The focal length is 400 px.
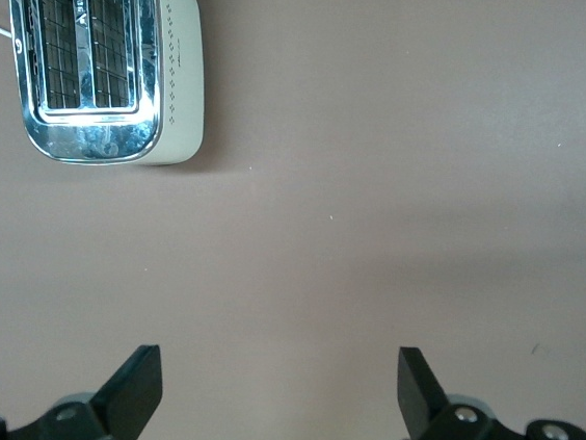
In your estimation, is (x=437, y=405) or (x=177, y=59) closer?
(x=437, y=405)

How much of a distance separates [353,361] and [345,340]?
3.7 cm

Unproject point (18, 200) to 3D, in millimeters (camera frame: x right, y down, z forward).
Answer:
(-423, -30, 627)

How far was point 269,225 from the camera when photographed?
0.606 metres

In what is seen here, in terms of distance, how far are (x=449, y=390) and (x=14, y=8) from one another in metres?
0.750

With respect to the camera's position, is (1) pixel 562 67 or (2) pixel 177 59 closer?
(2) pixel 177 59

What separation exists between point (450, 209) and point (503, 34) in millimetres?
253

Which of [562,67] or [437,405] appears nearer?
[437,405]

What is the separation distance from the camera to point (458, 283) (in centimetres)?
60.0

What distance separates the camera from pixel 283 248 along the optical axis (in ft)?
2.001

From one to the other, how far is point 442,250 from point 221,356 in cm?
37.9

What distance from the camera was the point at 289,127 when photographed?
584 mm

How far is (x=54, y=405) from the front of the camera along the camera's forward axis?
26.44 inches

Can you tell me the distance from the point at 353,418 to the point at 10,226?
61.9 cm

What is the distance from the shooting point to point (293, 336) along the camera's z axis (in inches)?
24.74

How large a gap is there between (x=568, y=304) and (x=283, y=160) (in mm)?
482

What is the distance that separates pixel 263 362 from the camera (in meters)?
0.638

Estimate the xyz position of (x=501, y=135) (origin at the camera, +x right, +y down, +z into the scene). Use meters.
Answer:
(0.299, -0.121, 0.566)

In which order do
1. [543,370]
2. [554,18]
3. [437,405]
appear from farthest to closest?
1. [543,370]
2. [554,18]
3. [437,405]

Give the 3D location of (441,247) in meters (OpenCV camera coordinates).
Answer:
(0.221, 0.040, 0.594)

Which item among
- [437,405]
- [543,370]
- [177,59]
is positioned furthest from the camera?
[543,370]

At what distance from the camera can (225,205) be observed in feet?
1.989

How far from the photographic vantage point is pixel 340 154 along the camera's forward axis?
585mm
